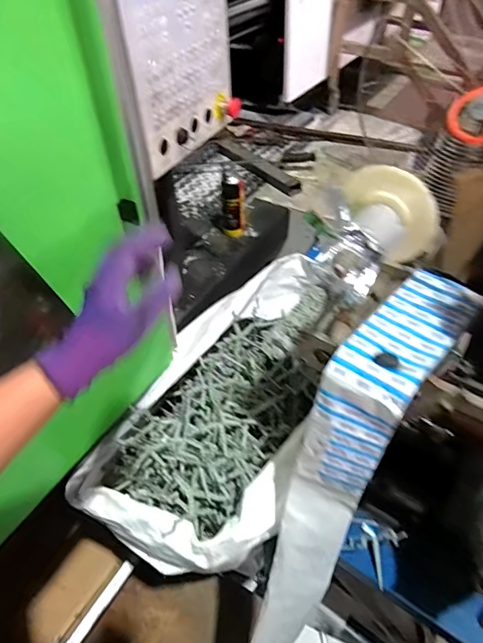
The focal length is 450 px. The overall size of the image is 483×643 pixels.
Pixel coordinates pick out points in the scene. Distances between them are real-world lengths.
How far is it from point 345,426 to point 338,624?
2.887ft

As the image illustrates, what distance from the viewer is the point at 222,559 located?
2.591ft

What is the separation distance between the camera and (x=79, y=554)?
1.251m

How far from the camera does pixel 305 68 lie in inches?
68.79

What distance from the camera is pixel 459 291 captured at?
690 mm

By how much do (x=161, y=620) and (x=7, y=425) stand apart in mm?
1143

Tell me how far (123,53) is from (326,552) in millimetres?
847

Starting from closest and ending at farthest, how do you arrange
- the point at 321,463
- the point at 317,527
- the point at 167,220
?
the point at 321,463 < the point at 317,527 < the point at 167,220

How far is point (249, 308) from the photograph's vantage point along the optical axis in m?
1.139

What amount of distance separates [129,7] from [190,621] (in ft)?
4.687

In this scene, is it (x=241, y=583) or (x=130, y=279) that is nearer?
(x=130, y=279)

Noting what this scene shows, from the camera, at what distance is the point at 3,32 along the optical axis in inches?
18.86

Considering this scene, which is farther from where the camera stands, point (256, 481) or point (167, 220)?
point (167, 220)

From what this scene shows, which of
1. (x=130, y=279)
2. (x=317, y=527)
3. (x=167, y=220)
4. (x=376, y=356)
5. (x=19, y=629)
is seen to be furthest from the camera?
(x=19, y=629)

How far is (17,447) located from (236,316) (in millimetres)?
704

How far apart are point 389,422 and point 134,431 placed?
0.566m

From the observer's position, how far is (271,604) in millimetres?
804

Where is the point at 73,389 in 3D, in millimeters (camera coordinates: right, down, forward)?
(-162, 66, 431)

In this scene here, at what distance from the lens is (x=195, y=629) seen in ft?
4.072

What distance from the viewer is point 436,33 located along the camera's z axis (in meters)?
1.611

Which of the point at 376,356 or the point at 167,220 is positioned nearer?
the point at 376,356

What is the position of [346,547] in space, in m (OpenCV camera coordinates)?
(0.211, 0.456, 0.897)

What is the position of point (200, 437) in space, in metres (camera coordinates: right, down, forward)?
(-0.087, 0.243, 0.930)
